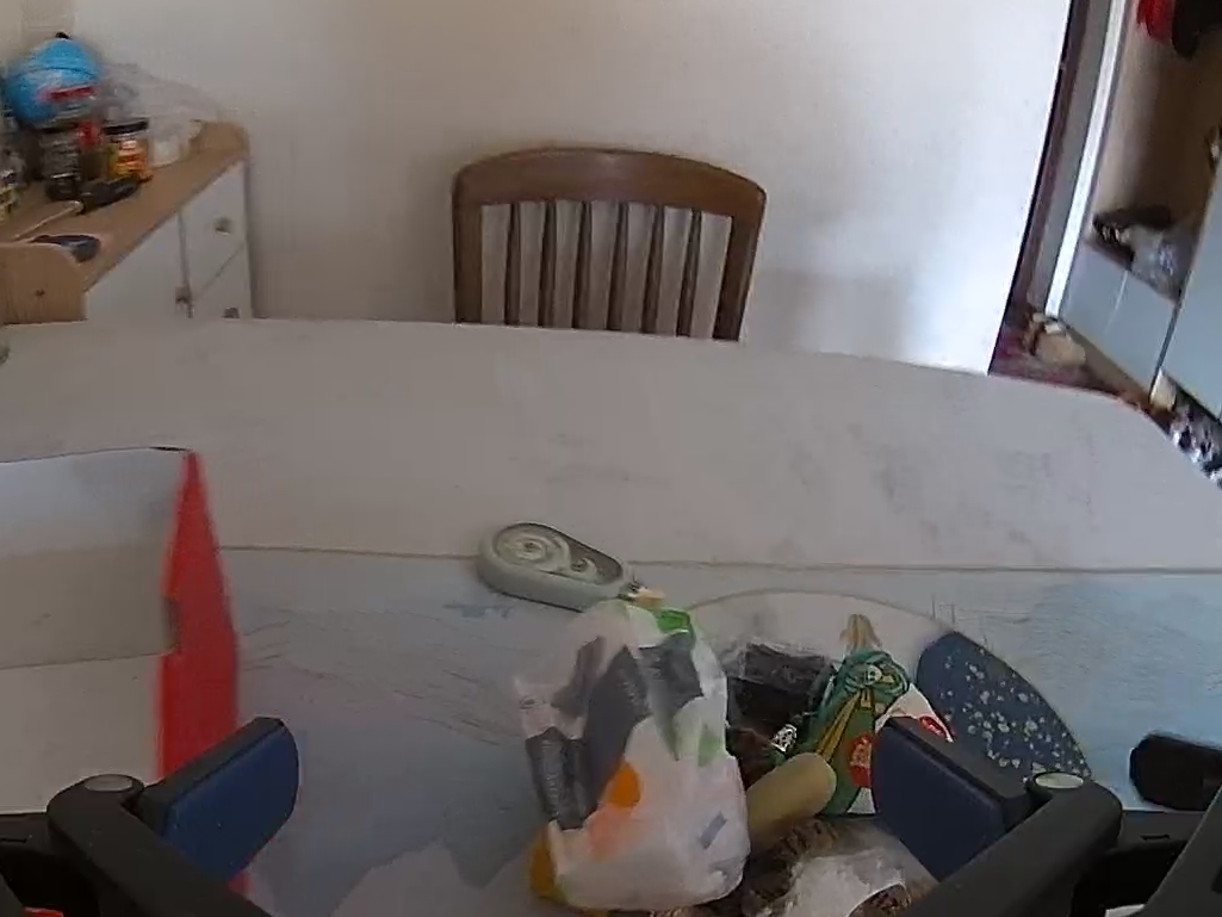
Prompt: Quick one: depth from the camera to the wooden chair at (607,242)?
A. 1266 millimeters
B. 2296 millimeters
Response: A

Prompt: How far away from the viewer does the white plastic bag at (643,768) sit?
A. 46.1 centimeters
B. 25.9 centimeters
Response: B

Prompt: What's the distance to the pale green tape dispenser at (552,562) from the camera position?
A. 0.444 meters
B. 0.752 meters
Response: A

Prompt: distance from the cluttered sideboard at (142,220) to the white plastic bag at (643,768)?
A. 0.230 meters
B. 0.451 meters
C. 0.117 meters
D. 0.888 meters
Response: D

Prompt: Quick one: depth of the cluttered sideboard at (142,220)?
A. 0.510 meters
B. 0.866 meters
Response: B

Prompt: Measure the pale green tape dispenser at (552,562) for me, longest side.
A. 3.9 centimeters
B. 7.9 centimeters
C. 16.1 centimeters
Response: B

